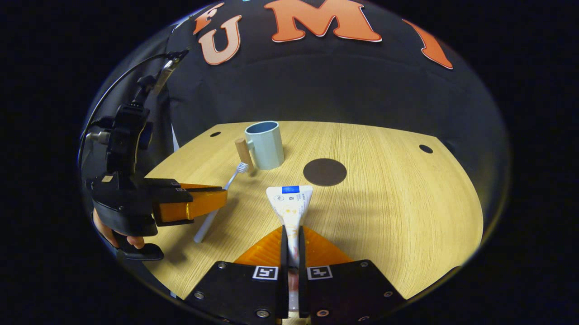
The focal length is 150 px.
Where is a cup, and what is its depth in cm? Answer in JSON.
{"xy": [265, 145], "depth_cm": 31.5}
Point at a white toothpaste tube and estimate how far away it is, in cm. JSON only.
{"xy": [289, 203], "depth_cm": 14.9}
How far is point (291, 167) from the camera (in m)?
0.344
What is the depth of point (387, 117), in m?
0.411
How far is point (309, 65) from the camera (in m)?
0.364
